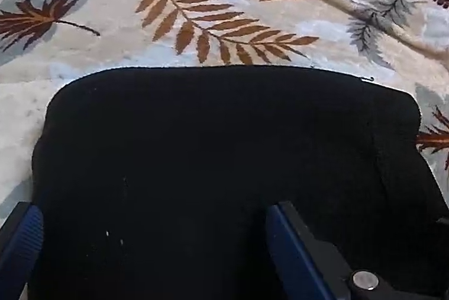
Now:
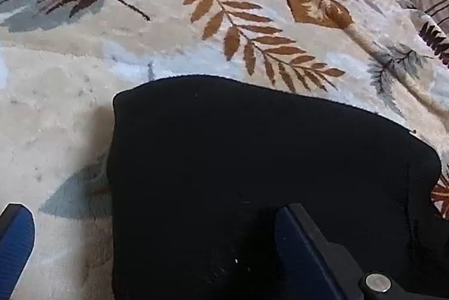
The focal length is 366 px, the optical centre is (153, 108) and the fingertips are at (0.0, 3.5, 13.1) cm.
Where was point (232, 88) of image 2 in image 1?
[148, 75]
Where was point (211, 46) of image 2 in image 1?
[162, 45]
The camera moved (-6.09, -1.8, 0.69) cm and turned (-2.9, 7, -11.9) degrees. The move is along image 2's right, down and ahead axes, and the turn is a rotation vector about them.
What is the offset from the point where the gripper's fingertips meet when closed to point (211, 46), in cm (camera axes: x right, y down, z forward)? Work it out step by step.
In image 1: (162, 45)
Lens distortion: small
Without the rotation = (162, 45) rotated by (2.9, -7, 11.9) degrees = (132, 24)
Parallax in x = 132 - 211 = -79 px
Pixels from centre = 132 - 153 = -21 px
Depth = (focal length × move right - pixels from centre × move ahead) / parallax = (366 × (-6.09) - (-21) × 0.69) / (-79) = (-2228.94 - (-14.49)) / (-79) = -2214.45 / (-79) = 28.0 cm
Right of the camera = (x - centre x) × depth / focal length = (211 - 153) × 28.0 / 366 = 4.4 cm
Down from the camera = (y - centre y) × depth / focal length = (46 - 108) × 28.0 / 366 = -4.7 cm
Offset = (right, down, depth) - fingertips = (4.4, -4.7, 28.0) - (0.0, 3.5, 13.1) = (4.4, -8.2, 14.9) cm
Is that point where the fingertips would close? no
